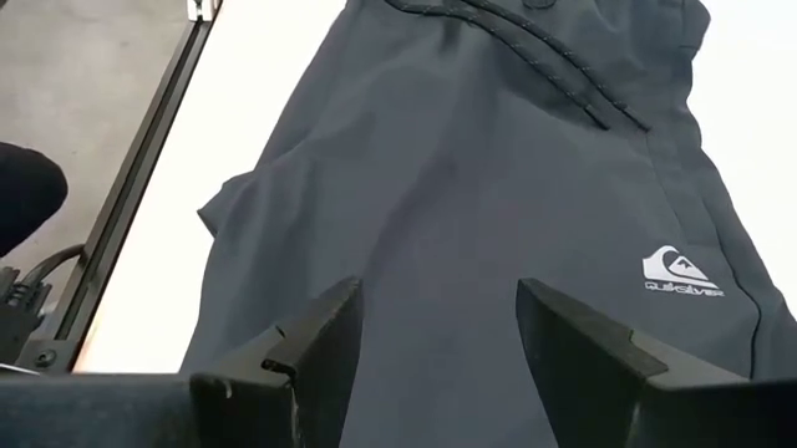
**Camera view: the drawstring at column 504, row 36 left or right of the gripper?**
Right.

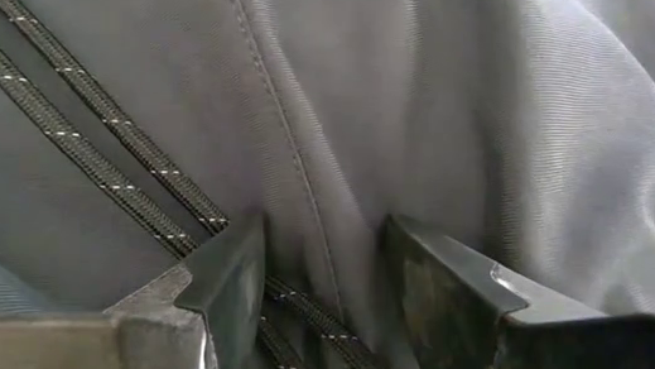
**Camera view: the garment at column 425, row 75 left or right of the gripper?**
Right.

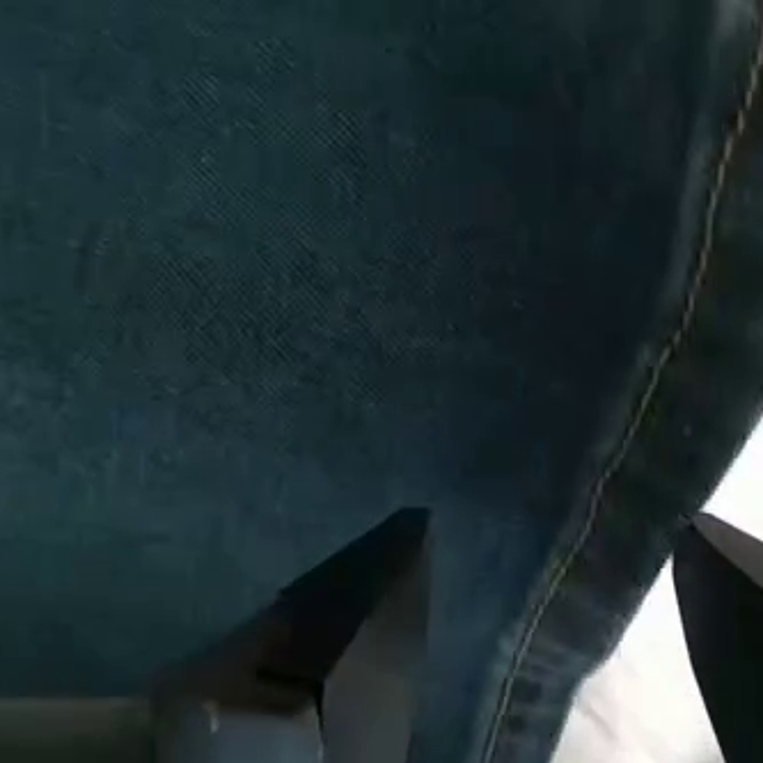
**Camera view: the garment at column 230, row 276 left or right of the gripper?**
Left.

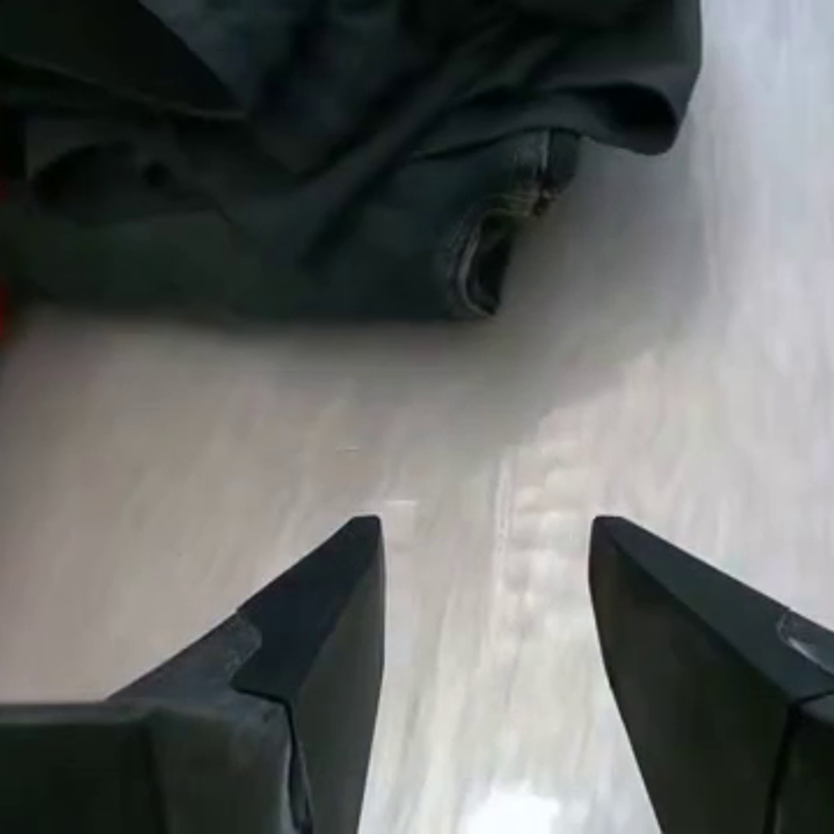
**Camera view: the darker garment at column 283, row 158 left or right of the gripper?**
Left.

